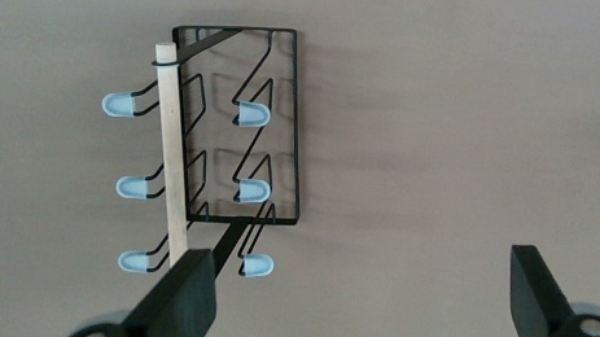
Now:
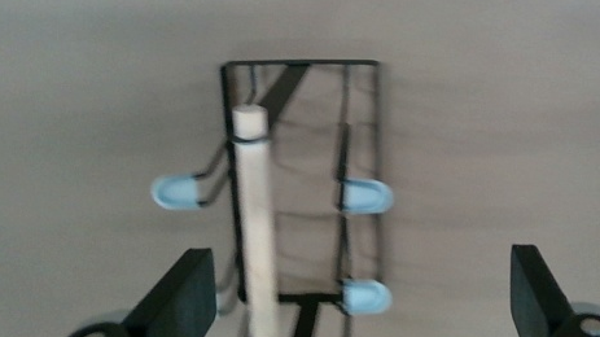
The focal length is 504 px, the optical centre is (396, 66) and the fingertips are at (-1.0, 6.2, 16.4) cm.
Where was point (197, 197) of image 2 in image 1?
[134, 109]
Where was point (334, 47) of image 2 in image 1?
[262, 17]
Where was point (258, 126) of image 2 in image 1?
[171, 53]
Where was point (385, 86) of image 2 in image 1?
[301, 50]
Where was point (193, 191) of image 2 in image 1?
[131, 104]
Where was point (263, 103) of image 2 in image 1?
[189, 47]
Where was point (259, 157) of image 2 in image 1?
[172, 77]
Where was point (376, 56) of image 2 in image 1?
[295, 26]
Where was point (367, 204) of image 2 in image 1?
[255, 120]
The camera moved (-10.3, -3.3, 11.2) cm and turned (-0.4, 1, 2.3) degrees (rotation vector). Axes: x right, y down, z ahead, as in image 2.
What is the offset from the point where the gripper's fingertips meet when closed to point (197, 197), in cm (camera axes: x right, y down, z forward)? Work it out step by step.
Match in image 1: (134, 109)
Lens distortion: small
Without the rotation = (134, 109) rotated by (0.4, -1, -2.3) degrees = (125, 117)
Shift in y = 117 - 197 = -80 px
Pixels from centre = 117 - 66 = 51 px
Depth = (focal length * move down - pixels from centre * move ahead) / shift = (504 * (-3.3) - 51 * 11.2) / (-80) = (-1663.2 - 571.2) / (-80) = -2234.4 / (-80) = 27.9 cm
Right of the camera = (x - centre x) * depth / focal length = (197 - 396) * 27.9 / 504 = -11.0 cm
Down from the camera = (y - centre y) * depth / focal length = (197 - 66) * 27.9 / 504 = 7.3 cm
Offset = (right, down, depth) - fingertips = (-11.0, 7.3, 27.9) - (-1.0, 6.2, 16.4) = (-10.0, 1.1, 11.5) cm
Would closing now pinch that exact spot? no
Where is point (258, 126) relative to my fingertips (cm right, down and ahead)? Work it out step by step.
Match in image 1: (171, 53)
Lens distortion: small
Without the rotation = (171, 53) rotated by (0.4, -1, -2.3) degrees = (160, 59)
Shift in x = 160 - 258 = -98 px
Pixels from centre = 160 - 396 = -236 px
Depth = (focal length * move right - pixels from centre * move ahead) / shift = (504 * (-10.3) - (-236) * 11.2) / (-98) = (-5191.2 - (-2643.2)) / (-98) = -2548 / (-98) = 26.0 cm
Right of the camera = (x - centre x) * depth / focal length = (258 - 396) * 26.0 / 504 = -7.1 cm
Down from the camera = (y - centre y) * depth / focal length = (126 - 66) * 26.0 / 504 = 3.1 cm
Offset = (right, down, depth) - fingertips = (-7.1, 3.1, 26.0) - (-1.0, 6.2, 16.4) = (-6.1, -3.1, 9.6) cm
Would closing now pinch that exact spot? no
